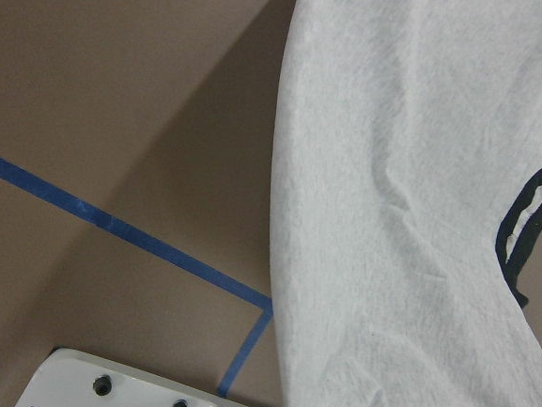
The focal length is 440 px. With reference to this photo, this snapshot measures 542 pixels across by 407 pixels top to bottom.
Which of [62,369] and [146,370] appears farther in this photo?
[146,370]

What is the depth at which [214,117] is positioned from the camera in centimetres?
29.3

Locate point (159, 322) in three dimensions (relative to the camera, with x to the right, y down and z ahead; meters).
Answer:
(-0.079, 0.084, 0.305)

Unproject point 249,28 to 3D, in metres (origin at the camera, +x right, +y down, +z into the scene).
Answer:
(-0.014, -0.116, 0.292)

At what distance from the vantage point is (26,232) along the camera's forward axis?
0.836ft

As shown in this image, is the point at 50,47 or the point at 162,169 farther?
the point at 162,169

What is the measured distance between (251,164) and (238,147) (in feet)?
0.052

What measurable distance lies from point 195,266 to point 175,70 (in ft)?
0.433

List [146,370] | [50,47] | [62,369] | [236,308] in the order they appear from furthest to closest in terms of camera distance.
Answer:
[236,308] > [146,370] > [62,369] > [50,47]

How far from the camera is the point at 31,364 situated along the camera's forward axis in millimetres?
269

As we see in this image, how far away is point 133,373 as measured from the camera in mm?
294

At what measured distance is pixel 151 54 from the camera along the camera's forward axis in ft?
0.884

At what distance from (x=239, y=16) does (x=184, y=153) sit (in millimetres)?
97

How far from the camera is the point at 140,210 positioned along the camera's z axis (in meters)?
0.283

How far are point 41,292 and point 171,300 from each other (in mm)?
83

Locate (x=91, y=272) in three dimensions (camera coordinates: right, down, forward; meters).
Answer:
(-0.115, 0.044, 0.276)

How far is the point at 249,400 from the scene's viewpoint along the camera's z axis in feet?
1.144

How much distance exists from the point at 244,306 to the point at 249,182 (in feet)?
0.316

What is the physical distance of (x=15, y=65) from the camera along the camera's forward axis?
237 millimetres

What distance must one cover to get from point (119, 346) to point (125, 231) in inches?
3.19

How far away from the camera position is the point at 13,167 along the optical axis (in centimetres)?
24.5

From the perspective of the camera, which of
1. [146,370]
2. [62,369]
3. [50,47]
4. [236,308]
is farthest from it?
[236,308]

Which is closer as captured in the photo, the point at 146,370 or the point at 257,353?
the point at 146,370
